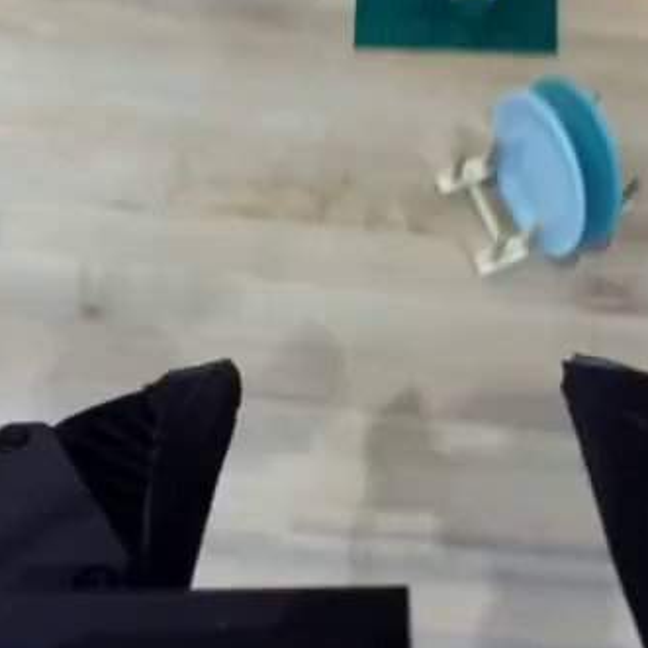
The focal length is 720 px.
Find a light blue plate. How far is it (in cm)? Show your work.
Pixel: (537, 163)
Endpoints: (506, 94), (570, 254)
Apparent size = sqrt((570 - 506)^2 + (254 - 94)^2) = 172 px
Physical size: about 11.3 cm
Depth = focal length * physical size / apparent size = 720 * 11.3 / 172 = 47.3 cm
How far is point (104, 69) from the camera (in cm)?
56.1
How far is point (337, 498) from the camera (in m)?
0.507
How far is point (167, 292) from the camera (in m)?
0.531
